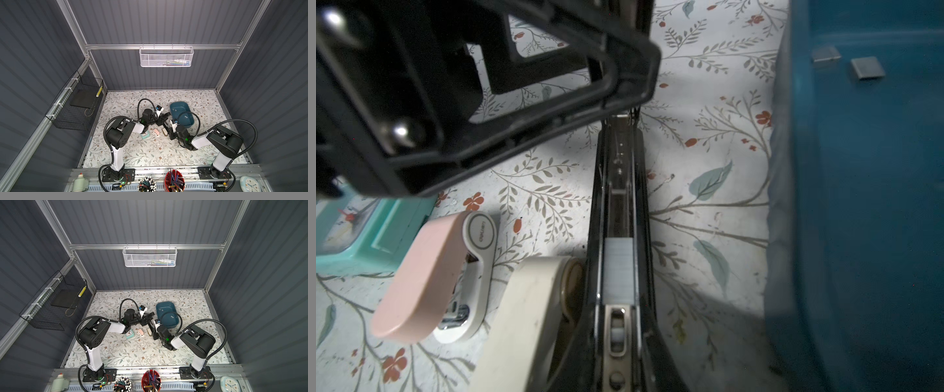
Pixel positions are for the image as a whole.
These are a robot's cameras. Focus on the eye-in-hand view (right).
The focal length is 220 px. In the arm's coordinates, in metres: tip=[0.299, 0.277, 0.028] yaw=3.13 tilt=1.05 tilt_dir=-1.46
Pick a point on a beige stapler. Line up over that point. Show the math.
Beige stapler: pixel (534, 305)
Going straight down, the gripper lands at: (623, 319)
Error right in the picture ≈ -0.032 m
Error up in the picture ≈ 0.004 m
Picture right, in the arm's axes = (cos(yaw), sin(yaw)) = (cos(3.13), sin(3.13)) = (-1.000, 0.012)
Picture up, in the arm's axes = (-sin(yaw), cos(yaw)) = (-0.012, -1.000)
Move = error right × picture right + error up × picture up = -0.032 × (-1.000, 0.012) + 0.004 × (-0.012, -1.000) = (0.032, -0.004) m
Target = tip + move = (0.299, 0.277) + (0.032, -0.004) = (0.331, 0.273) m
Length of the move = √(0.032² + (-0.004)²) = 0.032 m
Lined up to begin with (within 0.02 m)? 0.032 ≥ 0.02, so no
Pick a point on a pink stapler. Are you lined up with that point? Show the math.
Pink stapler: pixel (428, 271)
Going straight down, the gripper lands at: (623, 319)
Error right in the picture ≈ -0.088 m
Error up in the picture ≈ 0.019 m
Picture right, in the arm's axes = (cos(yaw), sin(yaw)) = (cos(3.13), sin(3.13)) = (-1.000, 0.012)
Picture up, in the arm's axes = (-sin(yaw), cos(yaw)) = (-0.012, -1.000)
Move = error right × picture right + error up × picture up = -0.088 × (-1.000, 0.012) + 0.019 × (-0.012, -1.000) = (0.088, -0.020) m
Target = tip + move = (0.299, 0.277) + (0.088, -0.020) = (0.387, 0.257) m
Length of the move = √(0.088² + (-0.020)²) = 0.090 m
Lined up (within 0.02 m)? 0.090 ≥ 0.02, so no
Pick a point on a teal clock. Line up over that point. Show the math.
Teal clock: pixel (366, 234)
Going straight down, the gripper lands at: (623, 319)
Error right in the picture ≈ -0.153 m
Error up in the picture ≈ 0.044 m
Picture right, in the arm's axes = (cos(yaw), sin(yaw)) = (cos(3.13), sin(3.13)) = (-1.000, 0.012)
Picture up, in the arm's axes = (-sin(yaw), cos(yaw)) = (-0.012, -1.000)
Move = error right × picture right + error up × picture up = -0.153 × (-1.000, 0.012) + 0.044 × (-0.012, -1.000) = (0.152, -0.046) m
Target = tip + move = (0.299, 0.277) + (0.152, -0.046) = (0.451, 0.231) m
Length of the move = √(0.152² + (-0.046)²) = 0.159 m
Lined up to begin with (within 0.02 m)? 0.159 ≥ 0.02, so no
